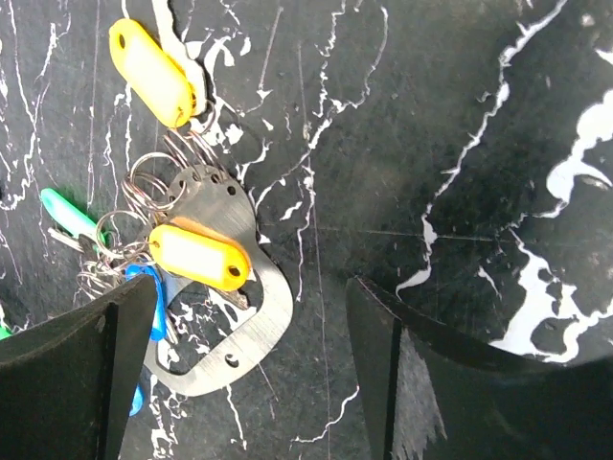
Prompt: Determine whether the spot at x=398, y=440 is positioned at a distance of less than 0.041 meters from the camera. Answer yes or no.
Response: no

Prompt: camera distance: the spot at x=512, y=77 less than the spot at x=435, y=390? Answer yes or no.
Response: no

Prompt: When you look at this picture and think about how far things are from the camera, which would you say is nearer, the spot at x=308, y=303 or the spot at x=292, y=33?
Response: Of the spot at x=308, y=303 and the spot at x=292, y=33, the camera is closer to the spot at x=292, y=33.

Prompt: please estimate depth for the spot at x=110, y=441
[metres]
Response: The spot at x=110, y=441 lies at roughly 0.100 meters from the camera.

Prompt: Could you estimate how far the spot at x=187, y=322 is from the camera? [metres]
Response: The depth of the spot at x=187, y=322 is 0.206 meters.

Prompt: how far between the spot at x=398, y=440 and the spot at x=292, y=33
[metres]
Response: Measured point to point, the spot at x=398, y=440 and the spot at x=292, y=33 are 0.118 meters apart.

